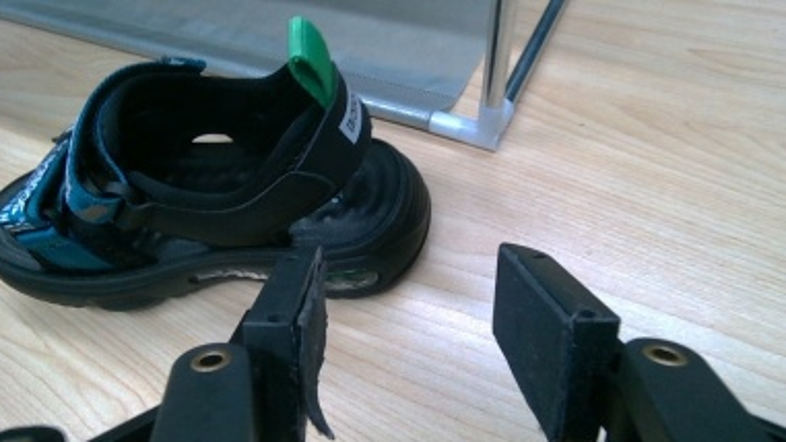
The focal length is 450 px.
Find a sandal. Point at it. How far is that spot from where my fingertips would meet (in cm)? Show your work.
Where the fingertips would meet: pixel (410, 273), depth ≈ 11.2 cm
Sandal: pixel (207, 172), depth ≈ 20.7 cm
Forward = object depth − fingertip depth = 20.7 − 11.2 = 9.5 cm
Right of the fingertips ≈ -8.6 cm
Down from the fingertips ≈ -4.1 cm
Distance = √(forward² + right² + down²) = √(9.5² + (-8.6)² + (-4.1)²) = 13.5 cm
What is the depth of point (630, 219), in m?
0.194
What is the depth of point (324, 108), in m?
0.134
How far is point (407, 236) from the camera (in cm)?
17.8
